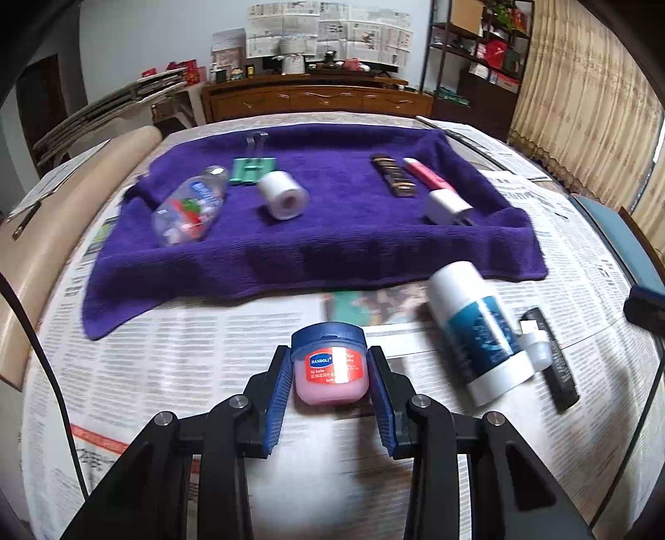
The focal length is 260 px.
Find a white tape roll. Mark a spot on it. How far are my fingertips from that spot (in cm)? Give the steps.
Where the fingertips would meet: pixel (328, 355), depth ≈ 13.1 cm
White tape roll: pixel (284, 195), depth ≈ 17.5 cm
Ahead = object depth - fingertip depth = 17.5 - 13.1 = 4.4 cm
Right of the fingertips ≈ -3.2 cm
Down from the fingertips ≈ -10.3 cm
Straight-line distance = √(ahead² + right² + down²) = √(4.4² + (-3.2)² + (-10.3)²) = 11.6 cm
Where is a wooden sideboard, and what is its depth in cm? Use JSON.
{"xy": [315, 99], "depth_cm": 154.9}
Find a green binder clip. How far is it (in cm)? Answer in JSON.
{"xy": [252, 168], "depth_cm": 22.0}
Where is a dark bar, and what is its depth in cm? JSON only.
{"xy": [393, 180], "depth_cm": 22.0}
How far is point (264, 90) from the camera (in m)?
1.431
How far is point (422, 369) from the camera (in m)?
0.128
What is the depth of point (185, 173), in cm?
23.3
